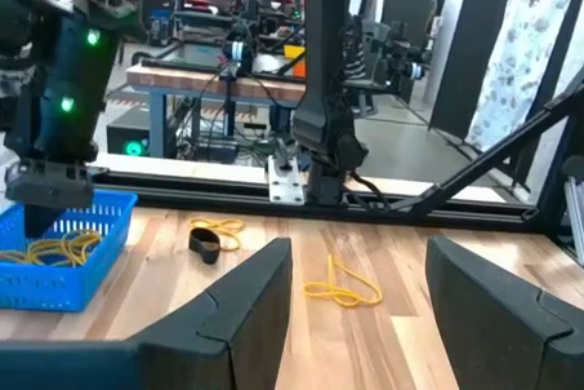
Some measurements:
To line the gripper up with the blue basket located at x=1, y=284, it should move 28.3 cm to the left and 14.1 cm down.
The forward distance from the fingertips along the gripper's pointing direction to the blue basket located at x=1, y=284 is 20.0 cm.
